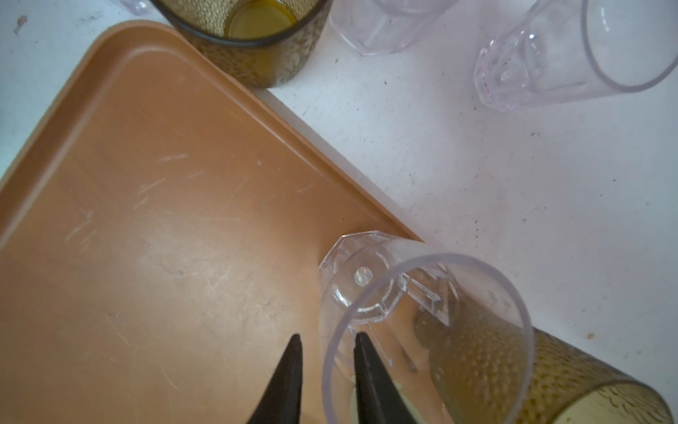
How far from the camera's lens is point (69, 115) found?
5.27 inches

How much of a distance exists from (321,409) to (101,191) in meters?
0.209

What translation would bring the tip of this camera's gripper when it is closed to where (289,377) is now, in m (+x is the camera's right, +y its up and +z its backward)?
(-0.010, 0.004, 0.023)

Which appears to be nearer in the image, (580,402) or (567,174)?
(580,402)

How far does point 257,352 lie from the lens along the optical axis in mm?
171

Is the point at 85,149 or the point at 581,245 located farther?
the point at 581,245

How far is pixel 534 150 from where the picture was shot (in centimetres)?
18.4

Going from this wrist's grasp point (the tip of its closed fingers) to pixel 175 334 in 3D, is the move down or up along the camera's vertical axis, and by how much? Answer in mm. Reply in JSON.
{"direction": "down", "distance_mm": 28}

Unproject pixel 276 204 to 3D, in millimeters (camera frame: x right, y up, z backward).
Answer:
(-33, 4, -159)

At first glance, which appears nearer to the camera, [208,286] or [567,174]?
[208,286]

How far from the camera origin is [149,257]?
0.153m

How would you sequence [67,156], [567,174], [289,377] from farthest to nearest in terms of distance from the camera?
[567,174], [67,156], [289,377]

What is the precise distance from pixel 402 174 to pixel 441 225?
49mm

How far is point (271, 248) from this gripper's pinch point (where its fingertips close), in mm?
81

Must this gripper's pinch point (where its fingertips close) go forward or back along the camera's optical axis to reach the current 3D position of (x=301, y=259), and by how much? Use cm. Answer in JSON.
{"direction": "forward", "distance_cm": 7.2}

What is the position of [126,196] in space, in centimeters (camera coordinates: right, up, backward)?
(-12.2, 0.9, -14.6)

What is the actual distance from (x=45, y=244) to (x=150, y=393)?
0.113m

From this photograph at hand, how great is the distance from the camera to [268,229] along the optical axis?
0.528ft

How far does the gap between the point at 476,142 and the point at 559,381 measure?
0.140 meters

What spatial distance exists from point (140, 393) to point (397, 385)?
0.173m

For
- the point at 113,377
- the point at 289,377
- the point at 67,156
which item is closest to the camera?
the point at 289,377

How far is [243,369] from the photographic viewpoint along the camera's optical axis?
17.1cm

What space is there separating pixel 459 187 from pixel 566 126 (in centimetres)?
9.9

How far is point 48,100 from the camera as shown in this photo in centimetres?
13.7

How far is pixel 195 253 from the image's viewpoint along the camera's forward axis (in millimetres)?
156

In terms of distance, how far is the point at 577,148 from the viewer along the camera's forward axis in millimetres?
189

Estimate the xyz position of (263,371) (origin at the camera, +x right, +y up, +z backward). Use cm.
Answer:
(-4.4, -11.0, -17.3)
